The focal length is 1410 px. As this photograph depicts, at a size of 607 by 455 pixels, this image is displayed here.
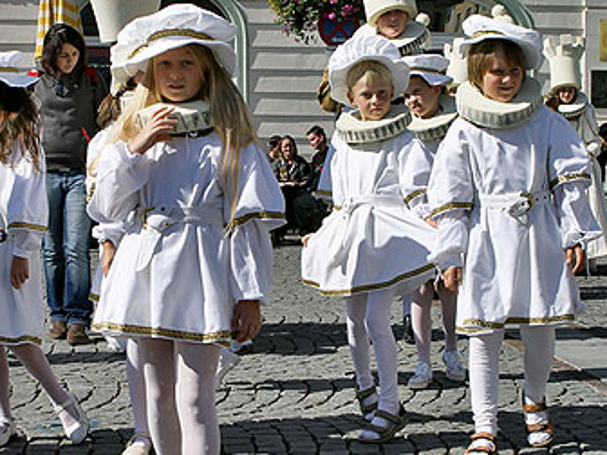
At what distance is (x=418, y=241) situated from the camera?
6.26 metres

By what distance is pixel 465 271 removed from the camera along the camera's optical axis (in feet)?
19.4

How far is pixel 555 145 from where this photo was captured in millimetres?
5933

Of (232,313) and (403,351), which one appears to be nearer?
(232,313)

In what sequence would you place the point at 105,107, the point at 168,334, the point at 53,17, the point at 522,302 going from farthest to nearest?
the point at 53,17
the point at 105,107
the point at 522,302
the point at 168,334

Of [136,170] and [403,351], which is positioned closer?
[136,170]

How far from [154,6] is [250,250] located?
4944 millimetres

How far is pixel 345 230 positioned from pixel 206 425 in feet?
7.01

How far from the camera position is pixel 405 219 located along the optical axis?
6.35 metres

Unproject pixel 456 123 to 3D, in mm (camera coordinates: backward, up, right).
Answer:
(-6009, 441, 645)

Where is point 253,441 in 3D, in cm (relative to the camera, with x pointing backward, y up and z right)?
(-610, -92, -22)

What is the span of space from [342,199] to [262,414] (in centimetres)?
109

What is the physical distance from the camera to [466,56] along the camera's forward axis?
602 centimetres

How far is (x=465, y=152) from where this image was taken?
594cm

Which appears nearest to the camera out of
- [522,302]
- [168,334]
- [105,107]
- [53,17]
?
[168,334]

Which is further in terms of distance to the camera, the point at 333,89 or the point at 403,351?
the point at 403,351

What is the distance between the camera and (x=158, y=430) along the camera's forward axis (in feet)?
14.7

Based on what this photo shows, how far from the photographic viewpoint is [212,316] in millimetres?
4333

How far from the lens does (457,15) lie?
24.1m

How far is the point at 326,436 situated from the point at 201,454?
1.95m

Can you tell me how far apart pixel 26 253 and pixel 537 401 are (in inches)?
89.2

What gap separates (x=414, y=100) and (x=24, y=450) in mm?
3023

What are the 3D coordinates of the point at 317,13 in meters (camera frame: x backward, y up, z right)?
(-15.78, 2.40, 0.15)
